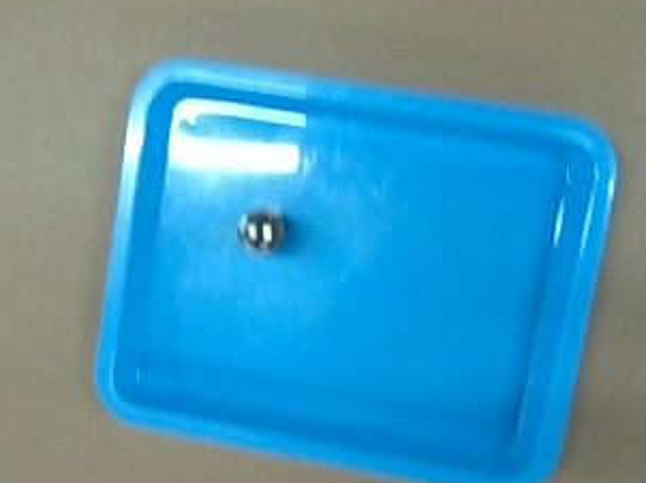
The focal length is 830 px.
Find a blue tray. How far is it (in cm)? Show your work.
Location: (403, 336)
Opposite edges: (114, 236), (586, 315)
Apparent size = √((586 − 114)² + (315 − 236)²) = 479 px
Physical size ≈ 33.5 cm
Depth = focal length × physical size / apparent size = 830 × 33.5 / 479 = 58.0 cm
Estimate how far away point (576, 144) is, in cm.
55.0
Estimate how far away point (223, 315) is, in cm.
61.7
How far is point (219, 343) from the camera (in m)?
0.62
